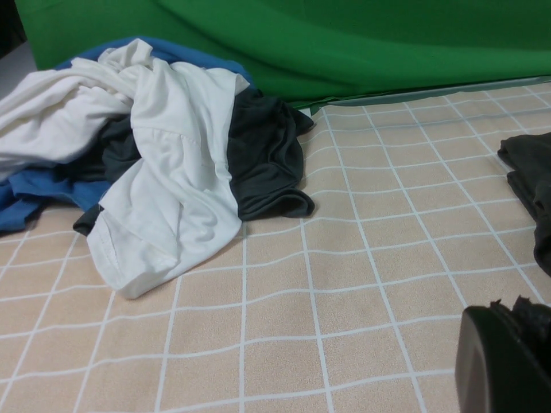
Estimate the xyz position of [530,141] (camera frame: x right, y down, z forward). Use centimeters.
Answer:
(22.1, -5.7, 44.1)

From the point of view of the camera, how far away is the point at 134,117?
46.4 centimetres

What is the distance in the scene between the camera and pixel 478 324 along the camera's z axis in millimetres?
103

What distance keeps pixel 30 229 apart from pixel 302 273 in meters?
0.253

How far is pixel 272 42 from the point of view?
60.0cm

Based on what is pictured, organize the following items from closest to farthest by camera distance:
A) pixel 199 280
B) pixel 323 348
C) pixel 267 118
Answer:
pixel 323 348
pixel 199 280
pixel 267 118

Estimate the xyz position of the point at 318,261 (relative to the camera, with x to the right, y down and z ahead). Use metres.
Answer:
(0.031, 0.040, 0.375)

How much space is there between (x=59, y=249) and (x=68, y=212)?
58 millimetres

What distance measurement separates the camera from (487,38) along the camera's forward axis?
0.602 meters

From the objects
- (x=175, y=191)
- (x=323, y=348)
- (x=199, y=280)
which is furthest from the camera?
(x=175, y=191)

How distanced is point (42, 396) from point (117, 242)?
5.04 inches

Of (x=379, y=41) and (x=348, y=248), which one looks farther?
(x=379, y=41)

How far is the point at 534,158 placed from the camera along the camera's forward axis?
0.420m

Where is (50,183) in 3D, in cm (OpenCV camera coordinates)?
(-20.6, -2.1, 49.1)

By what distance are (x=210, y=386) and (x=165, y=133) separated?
236 millimetres

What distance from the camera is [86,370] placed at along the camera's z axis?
0.320 meters

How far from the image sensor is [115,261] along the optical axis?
390 millimetres

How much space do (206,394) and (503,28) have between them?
20.90 inches

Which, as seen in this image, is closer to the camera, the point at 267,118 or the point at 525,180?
the point at 525,180

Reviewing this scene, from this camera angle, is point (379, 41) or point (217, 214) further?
point (379, 41)

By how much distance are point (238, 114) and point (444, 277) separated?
253 mm

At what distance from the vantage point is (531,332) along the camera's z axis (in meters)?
0.098

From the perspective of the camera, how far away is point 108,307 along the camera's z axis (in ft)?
1.200
